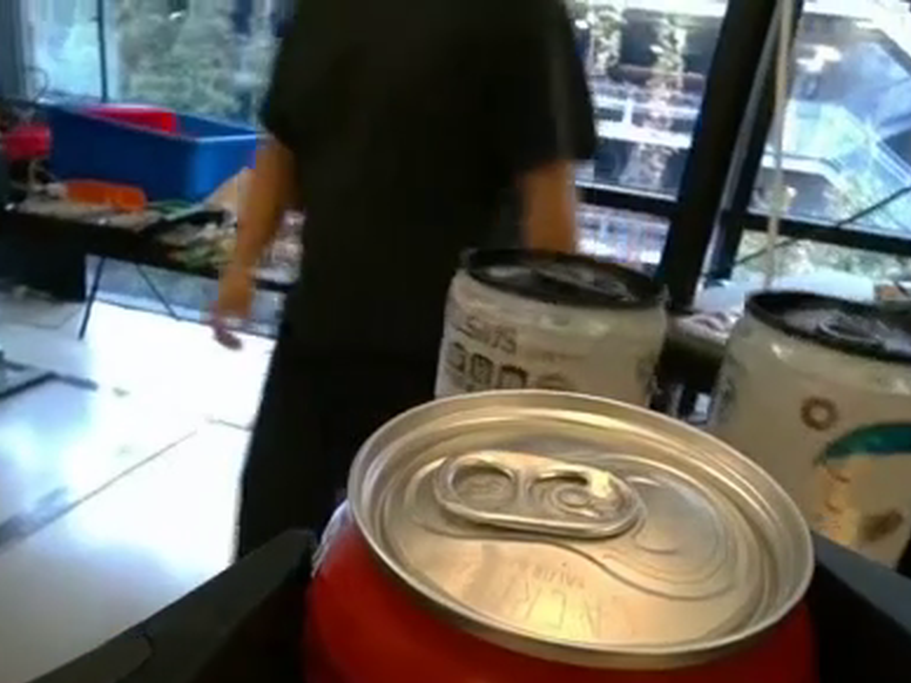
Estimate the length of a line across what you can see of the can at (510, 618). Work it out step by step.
Real size ≈ 5.4 cm
Edge pixels: (308, 618), (806, 618)
Size in pixels = 806 - 308 = 498 px
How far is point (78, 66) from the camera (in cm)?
302.3
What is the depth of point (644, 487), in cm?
9.3
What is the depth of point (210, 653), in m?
0.070
